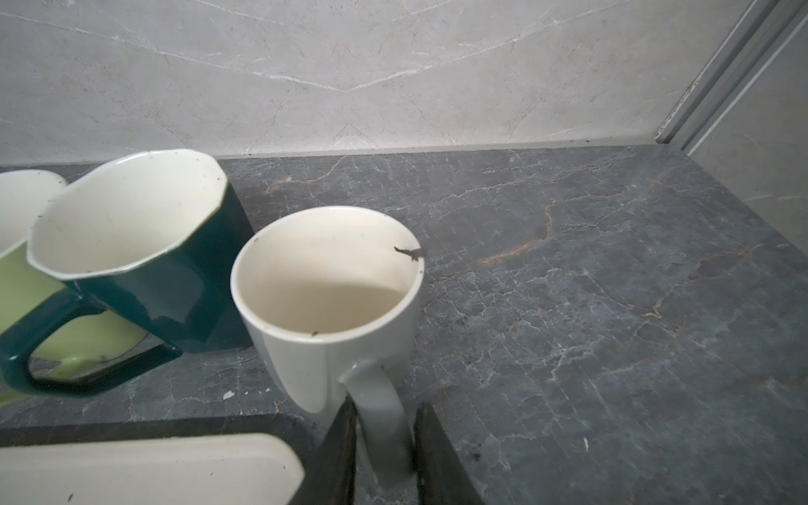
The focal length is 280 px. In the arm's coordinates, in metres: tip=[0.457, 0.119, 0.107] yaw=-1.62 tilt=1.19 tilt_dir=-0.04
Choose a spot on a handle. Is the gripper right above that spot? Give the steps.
Handle: pixel (65, 306)
Where the gripper would land: (390, 414)
Error right in the image ≈ -0.137 m
Error up in the image ≈ 0.036 m
Image right, in the arm's axes = (cos(yaw), sin(yaw)) = (cos(-1.62), sin(-1.62)) = (-0.049, -0.999)
Image up, in the arm's axes = (-sin(yaw), cos(yaw)) = (0.999, -0.049)
Move = error right × image right + error up × image up = -0.137 × (-0.049, -0.999) + 0.036 × (0.999, -0.049) = (0.043, 0.135) m
Goal = tip + move = (0.457, 0.119) + (0.043, 0.135) = (0.500, 0.254) m
Distance to move = √(0.043² + 0.135²) = 0.142 m
Lined up (within 0.02 m)? 0.142 ≥ 0.02, so no
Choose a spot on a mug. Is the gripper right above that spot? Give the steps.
Mug: pixel (141, 234)
Where the gripper would land: (390, 414)
Error right in the image ≈ -0.140 m
Error up in the image ≈ 0.085 m
Image right, in the arm's axes = (cos(yaw), sin(yaw)) = (cos(-1.62), sin(-1.62)) = (-0.049, -0.999)
Image up, in the arm's axes = (-sin(yaw), cos(yaw)) = (0.999, -0.049)
Move = error right × image right + error up × image up = -0.140 × (-0.049, -0.999) + 0.085 × (0.999, -0.049) = (0.092, 0.136) m
Goal = tip + move = (0.457, 0.119) + (0.092, 0.136) = (0.549, 0.255) m
Distance to move = √(0.092² + 0.136²) = 0.164 m
Lined up (within 0.02 m)? 0.164 ≥ 0.02, so no
